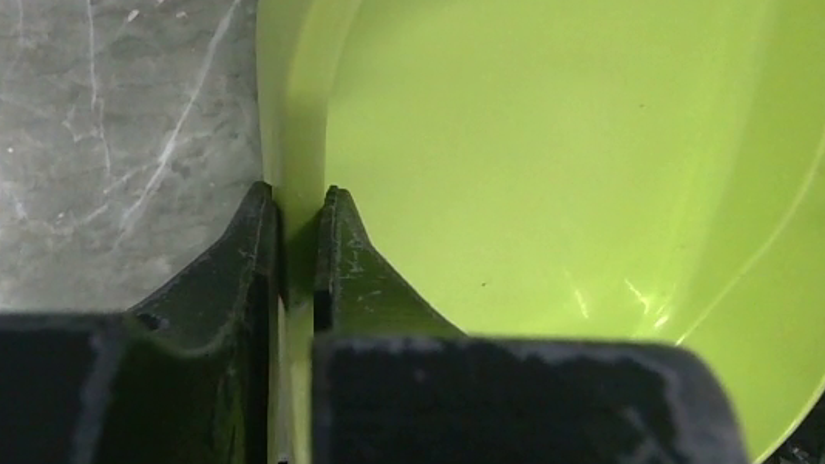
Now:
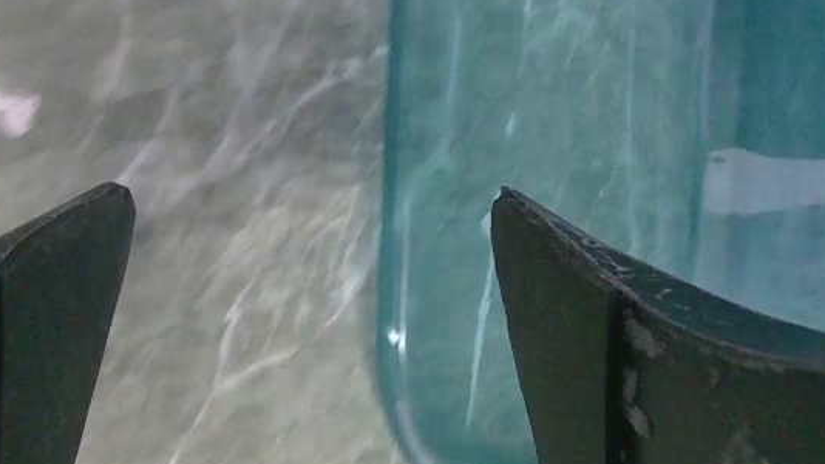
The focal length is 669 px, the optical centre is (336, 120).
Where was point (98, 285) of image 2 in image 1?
on the gripper
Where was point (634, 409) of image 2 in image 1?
on the gripper
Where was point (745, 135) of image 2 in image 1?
out of view
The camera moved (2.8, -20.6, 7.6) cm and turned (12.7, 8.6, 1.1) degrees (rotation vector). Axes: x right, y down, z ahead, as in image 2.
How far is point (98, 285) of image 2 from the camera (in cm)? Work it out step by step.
Same point in image 1: it moves with the camera, so can't triangulate
Depth ≈ 12.9 cm
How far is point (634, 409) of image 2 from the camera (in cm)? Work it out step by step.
Same point in image 1: it moves with the camera, so can't triangulate
Depth ≈ 7.7 cm
